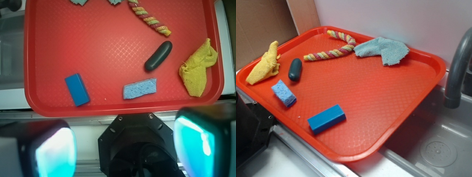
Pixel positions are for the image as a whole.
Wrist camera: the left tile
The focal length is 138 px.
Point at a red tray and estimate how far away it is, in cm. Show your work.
Pixel: (103, 60)
Opposite edges: (24, 47), (220, 47)
Span in the image = 220 - 24 = 196 px
Actual span ≈ 39.7 cm
Depth = focal length * actual span / span in the image = 138 * 39.7 / 196 = 28.0 cm
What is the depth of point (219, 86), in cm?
26.6
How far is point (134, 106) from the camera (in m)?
0.262
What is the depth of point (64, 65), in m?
0.269
